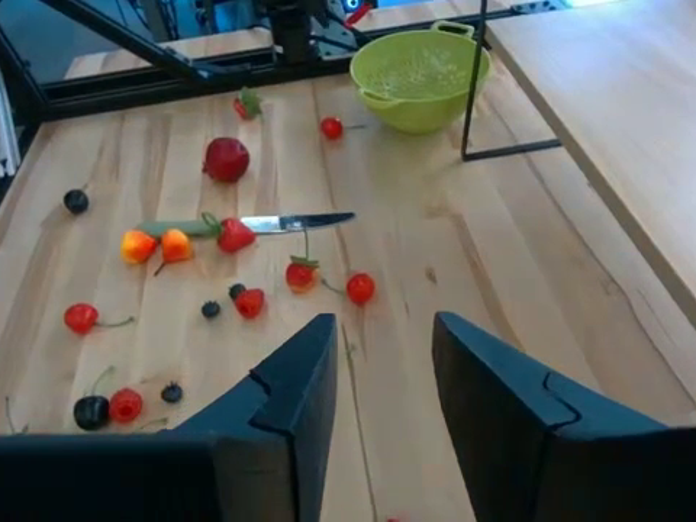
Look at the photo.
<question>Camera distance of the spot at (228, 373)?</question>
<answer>About 0.369 m from the camera.</answer>
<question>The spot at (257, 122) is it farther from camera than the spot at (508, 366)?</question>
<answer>Yep</answer>
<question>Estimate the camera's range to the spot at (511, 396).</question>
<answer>I'd estimate 0.072 m.</answer>
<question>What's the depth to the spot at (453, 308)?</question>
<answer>0.388 m from the camera.</answer>
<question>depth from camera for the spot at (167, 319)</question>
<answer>0.406 m or so.</answer>
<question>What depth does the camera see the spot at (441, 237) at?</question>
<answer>It's roughly 0.439 m from the lens.</answer>
